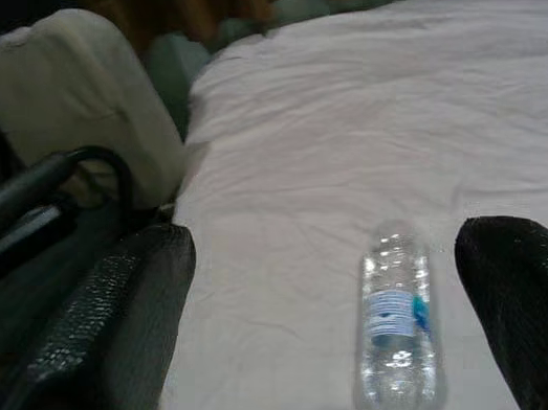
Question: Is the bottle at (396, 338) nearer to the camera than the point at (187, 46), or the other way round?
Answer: bottle at (396, 338)

